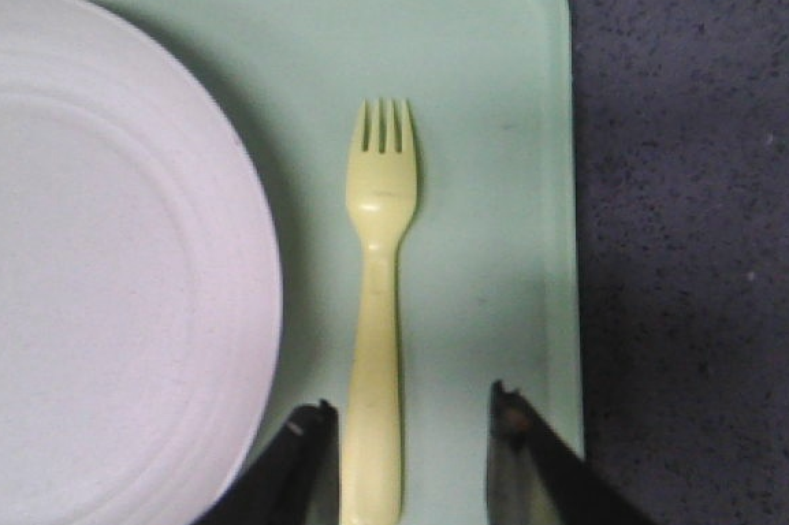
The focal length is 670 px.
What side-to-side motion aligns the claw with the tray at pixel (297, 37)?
0.042 metres to the left

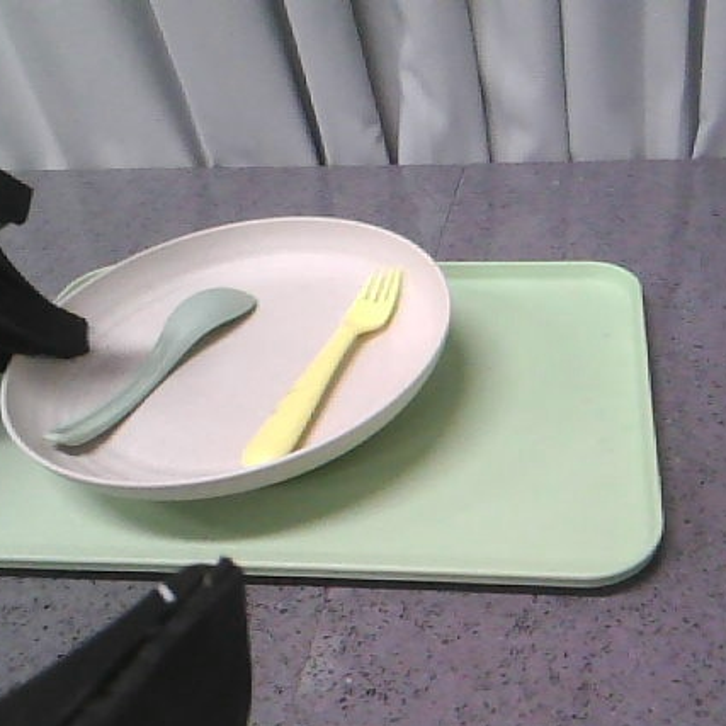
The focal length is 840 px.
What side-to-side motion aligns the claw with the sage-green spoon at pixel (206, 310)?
0.176 metres to the left

